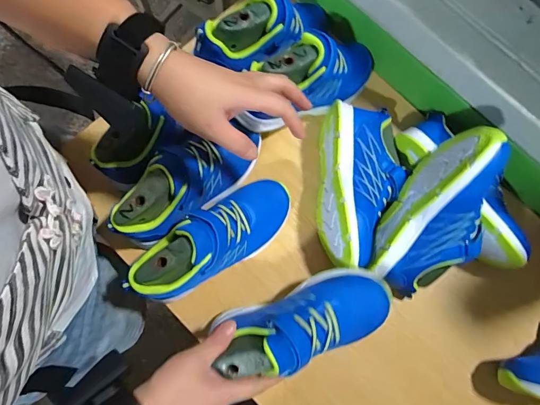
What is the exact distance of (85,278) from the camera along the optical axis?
410 mm

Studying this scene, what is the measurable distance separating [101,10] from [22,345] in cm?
25.1

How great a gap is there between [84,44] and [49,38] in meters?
0.03

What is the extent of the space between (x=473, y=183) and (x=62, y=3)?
1.369 ft

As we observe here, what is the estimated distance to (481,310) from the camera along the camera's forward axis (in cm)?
51.1

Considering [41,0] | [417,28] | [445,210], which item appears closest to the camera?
[41,0]

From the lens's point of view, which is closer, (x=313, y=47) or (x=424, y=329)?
(x=313, y=47)

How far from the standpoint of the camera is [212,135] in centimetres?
33.5

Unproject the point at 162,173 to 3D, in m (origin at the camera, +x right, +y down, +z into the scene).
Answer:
(-0.127, -0.034, 0.428)

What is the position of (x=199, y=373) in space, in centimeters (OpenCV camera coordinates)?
(-7.3, 17.8, 37.8)

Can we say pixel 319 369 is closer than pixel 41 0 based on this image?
No

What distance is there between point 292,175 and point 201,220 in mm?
175

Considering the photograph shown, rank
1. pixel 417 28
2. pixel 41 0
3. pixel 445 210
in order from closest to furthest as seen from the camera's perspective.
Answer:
pixel 41 0, pixel 445 210, pixel 417 28

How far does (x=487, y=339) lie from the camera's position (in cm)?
50.2

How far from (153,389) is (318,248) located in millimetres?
270

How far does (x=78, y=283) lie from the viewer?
400 mm

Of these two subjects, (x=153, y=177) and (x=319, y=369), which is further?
(x=319, y=369)

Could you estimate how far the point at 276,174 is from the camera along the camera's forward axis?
545mm

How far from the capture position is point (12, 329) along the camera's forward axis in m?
0.21

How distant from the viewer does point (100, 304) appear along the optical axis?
493 mm

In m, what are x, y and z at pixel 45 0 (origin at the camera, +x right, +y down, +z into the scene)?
(-0.174, -0.157, 0.282)

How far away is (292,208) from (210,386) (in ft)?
0.85

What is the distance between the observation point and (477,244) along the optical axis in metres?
0.43
